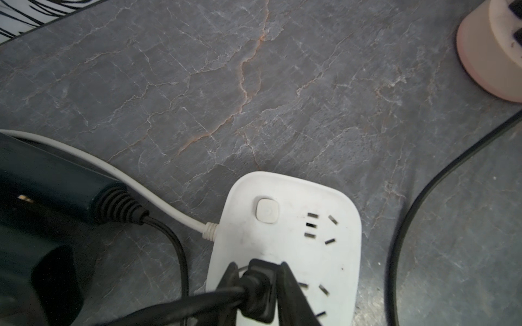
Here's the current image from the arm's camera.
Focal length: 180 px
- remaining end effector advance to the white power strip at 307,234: 1.1 inches
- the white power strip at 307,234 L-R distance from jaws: right by 1.3 inches
